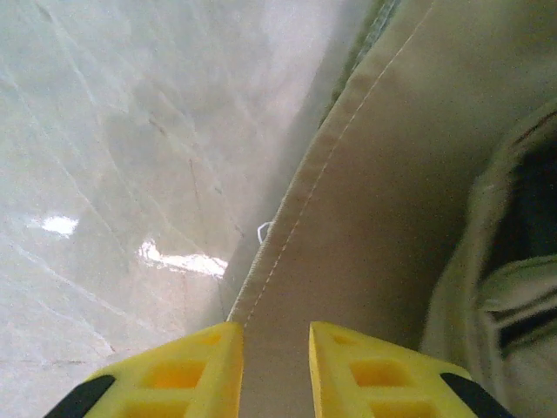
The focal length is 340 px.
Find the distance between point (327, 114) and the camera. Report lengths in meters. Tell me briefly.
0.095m.
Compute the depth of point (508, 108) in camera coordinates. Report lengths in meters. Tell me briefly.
Around 0.102m.
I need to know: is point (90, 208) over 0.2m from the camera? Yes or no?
no
